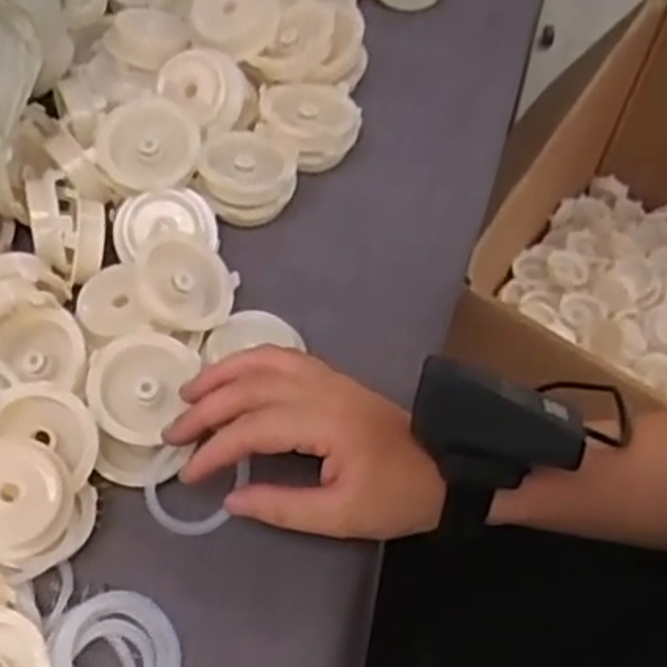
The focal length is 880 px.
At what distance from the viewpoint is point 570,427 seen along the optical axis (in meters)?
0.364

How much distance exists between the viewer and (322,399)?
0.382 metres

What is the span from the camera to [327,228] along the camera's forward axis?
0.505 metres

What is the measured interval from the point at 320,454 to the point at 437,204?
0.724 ft

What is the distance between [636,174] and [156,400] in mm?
956

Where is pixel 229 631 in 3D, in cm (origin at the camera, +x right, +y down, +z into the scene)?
(-4.6, 13.3, 38.1)

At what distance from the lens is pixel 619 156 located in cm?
119.1

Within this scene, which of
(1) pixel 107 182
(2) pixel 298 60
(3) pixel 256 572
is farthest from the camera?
(2) pixel 298 60

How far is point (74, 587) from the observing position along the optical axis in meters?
0.386

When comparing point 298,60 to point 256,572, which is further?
point 298,60

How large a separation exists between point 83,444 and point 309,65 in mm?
255

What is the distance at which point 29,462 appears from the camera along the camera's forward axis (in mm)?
382

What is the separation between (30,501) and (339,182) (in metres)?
0.252

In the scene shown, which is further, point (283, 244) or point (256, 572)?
point (283, 244)

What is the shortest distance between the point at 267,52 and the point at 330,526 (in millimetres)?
282

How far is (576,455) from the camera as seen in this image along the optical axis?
366 mm

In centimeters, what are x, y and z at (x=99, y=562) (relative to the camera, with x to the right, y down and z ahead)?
(-10.8, 10.6, 39.3)

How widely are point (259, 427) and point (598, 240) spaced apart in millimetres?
895

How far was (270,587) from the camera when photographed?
39.3 centimetres

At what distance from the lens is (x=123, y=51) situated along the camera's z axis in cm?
51.4

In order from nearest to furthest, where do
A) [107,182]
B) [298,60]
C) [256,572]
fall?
1. [256,572]
2. [107,182]
3. [298,60]

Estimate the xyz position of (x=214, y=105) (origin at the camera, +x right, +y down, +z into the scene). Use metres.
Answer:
(-0.069, -0.127, 0.506)
